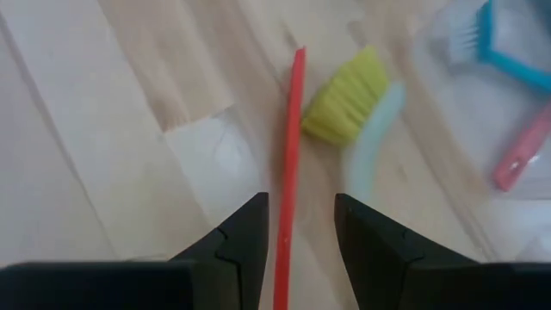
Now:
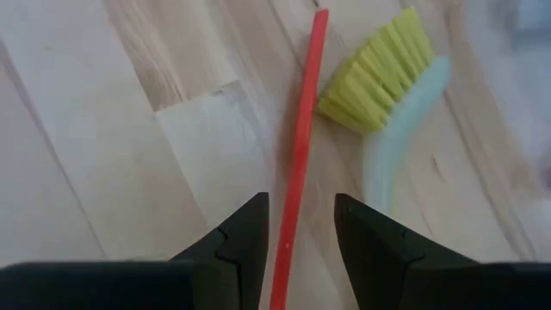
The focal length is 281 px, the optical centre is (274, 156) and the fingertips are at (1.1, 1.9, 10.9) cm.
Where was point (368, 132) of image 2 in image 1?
[344, 144]
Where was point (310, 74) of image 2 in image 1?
[294, 98]
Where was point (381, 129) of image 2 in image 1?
[355, 140]
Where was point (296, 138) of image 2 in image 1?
[285, 150]
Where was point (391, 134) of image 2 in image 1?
[363, 144]
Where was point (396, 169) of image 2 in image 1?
[370, 174]
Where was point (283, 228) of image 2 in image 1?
[281, 229]
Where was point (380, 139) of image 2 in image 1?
[355, 149]
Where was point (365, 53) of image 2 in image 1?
[338, 81]
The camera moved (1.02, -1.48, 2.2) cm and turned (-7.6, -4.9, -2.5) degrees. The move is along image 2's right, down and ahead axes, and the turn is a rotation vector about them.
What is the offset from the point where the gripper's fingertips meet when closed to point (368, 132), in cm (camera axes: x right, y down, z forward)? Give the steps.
Match in image 1: (344, 144)
Lens distortion: small
Corrected for the turn = (344, 144) rotated by (7.6, 4.9, 2.5) degrees = (373, 109)
Disparity in y = 109 − 132 = -23 px
Pixels from centre = 109 − 156 = -47 px
Depth = (focal length × move down − pixels from centre × move ahead) / disparity = (281 × (-1.48) − (-47) × 2.2) / (-23) = (-415.88 − (-103.4)) / (-23) = -312.48 / (-23) = 13.6 cm
Right of the camera = (x − centre x) × depth / focal length = (368 − 274) × 13.6 / 281 = 4.5 cm
Down from the camera = (y − centre y) × depth / focal length = (132 − 156) × 13.6 / 281 = -1.2 cm
Offset = (right, down, depth) − fingertips = (4.5, -1.2, 13.6) − (1.1, 1.9, 10.9) = (3.4, -3.1, 2.7) cm
Would the fingertips close on that exact spot? no
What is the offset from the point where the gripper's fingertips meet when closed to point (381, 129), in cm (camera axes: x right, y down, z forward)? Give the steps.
Match in image 1: (355, 140)
Lens distortion: small
Corrected for the turn = (355, 140) rotated by (7.6, 4.9, 2.5) degrees = (385, 105)
Disparity in y = 105 − 129 = -24 px
Pixels from centre = 105 − 156 = -51 px
Depth = (focal length × move down − pixels from centre × move ahead) / disparity = (281 × (-1.48) − (-51) × 2.2) / (-24) = (-415.88 − (-112.2)) / (-24) = -303.68 / (-24) = 12.7 cm
Right of the camera = (x − centre x) × depth / focal length = (381 − 274) × 12.7 / 281 = 4.8 cm
Down from the camera = (y − centre y) × depth / focal length = (129 − 156) × 12.7 / 281 = -1.2 cm
Offset = (right, down, depth) − fingertips = (4.8, -1.2, 12.7) − (1.1, 1.9, 10.9) = (3.7, -3.1, 1.8) cm
Would the fingertips close on that exact spot? no
